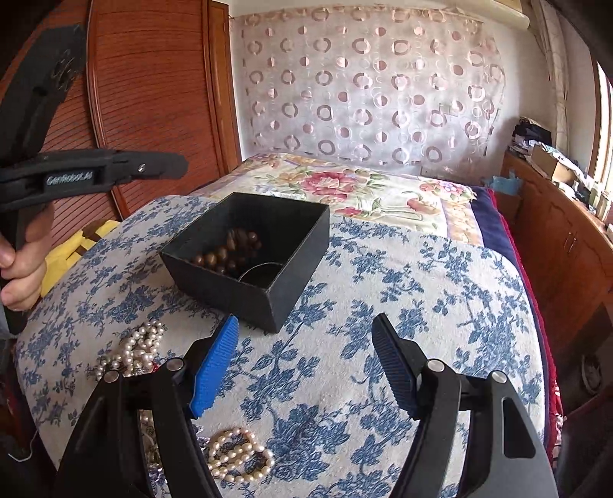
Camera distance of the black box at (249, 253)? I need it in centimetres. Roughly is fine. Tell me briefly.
In this image, the depth of the black box at (249, 253) is roughly 26 centimetres.
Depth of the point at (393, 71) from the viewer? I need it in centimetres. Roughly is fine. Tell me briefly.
Seen from the camera, the point at (393, 71) lies at a depth of 131 centimetres.
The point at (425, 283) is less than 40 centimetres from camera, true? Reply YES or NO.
YES.
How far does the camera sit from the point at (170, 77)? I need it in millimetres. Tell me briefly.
The z-distance from the camera to the point at (170, 77) is 726 millimetres.
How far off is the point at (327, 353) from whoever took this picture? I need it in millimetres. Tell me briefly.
The distance between the lens and the point at (327, 353) is 176 millimetres.
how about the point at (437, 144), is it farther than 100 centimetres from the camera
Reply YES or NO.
YES.
